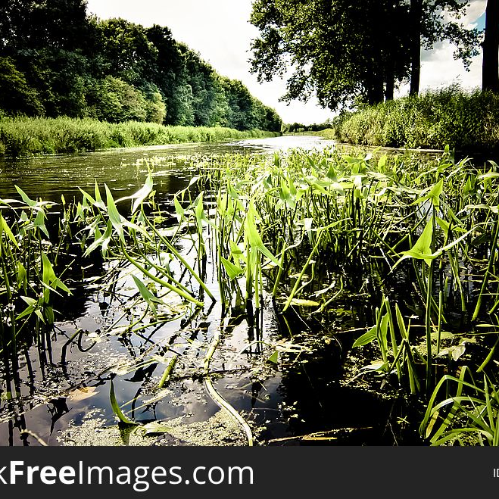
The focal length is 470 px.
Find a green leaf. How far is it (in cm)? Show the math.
Pixel: (118, 408)
Edges: (110, 380), (127, 424)
Size in the image = √((127 - 110)² + (424 - 380)²) = 47 px
Actual size ≈ 11.0 cm
Distance = focal length · actual size / size in the image = 470 · 11.0 / 47 = 110.0 cm
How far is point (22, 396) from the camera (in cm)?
123.7
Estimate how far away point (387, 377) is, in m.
1.306
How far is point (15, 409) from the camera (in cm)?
118.6
